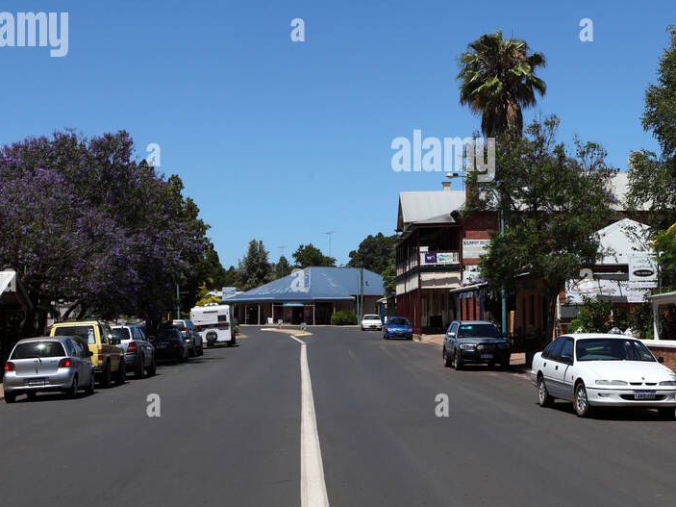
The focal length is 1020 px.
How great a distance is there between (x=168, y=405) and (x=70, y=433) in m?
4.99

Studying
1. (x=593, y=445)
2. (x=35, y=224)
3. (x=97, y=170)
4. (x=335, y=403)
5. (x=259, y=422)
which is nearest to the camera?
(x=593, y=445)

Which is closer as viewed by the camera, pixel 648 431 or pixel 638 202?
pixel 648 431

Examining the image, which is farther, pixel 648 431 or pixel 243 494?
pixel 648 431

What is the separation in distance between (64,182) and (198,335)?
12.3m

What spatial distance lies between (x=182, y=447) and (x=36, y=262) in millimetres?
24347

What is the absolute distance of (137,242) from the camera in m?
43.5

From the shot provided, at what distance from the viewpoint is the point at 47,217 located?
37589mm

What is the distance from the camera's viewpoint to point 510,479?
1115 cm

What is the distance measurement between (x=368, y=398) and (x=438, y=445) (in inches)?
339

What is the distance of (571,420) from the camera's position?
17.8 metres

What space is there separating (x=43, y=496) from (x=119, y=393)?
643 inches

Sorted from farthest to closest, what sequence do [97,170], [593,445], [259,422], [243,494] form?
[97,170] → [259,422] → [593,445] → [243,494]

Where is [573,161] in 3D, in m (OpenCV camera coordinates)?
(8.56, -3.35, 36.34)

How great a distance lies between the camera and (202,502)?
10.1m

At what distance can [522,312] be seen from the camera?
53.8 meters

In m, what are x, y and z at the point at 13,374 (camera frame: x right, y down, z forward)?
(-7.60, 2.84, 25.18)

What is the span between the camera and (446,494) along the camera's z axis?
33.6ft

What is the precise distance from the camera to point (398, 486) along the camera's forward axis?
1081cm

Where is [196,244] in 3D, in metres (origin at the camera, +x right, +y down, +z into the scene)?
(-6.75, -0.44, 50.07)

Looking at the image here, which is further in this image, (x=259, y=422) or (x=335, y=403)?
(x=335, y=403)

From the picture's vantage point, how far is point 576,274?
35.3m

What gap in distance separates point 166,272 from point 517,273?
56.2ft
